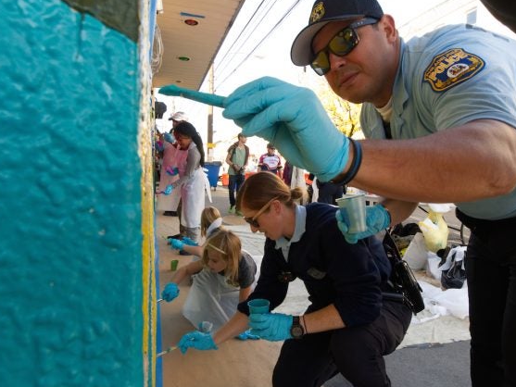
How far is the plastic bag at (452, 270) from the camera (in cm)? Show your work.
Edge pixels: (453, 246), (452, 288)
Actual span ≈ 37.3 cm
Span in the image = sqrt((453 - 452)^2 + (288 - 246)^2) = 42 px
Focal length ≈ 400 px
Depth = focal length * actual span / span in the image = 400 * 37.3 / 42 = 355.2 cm
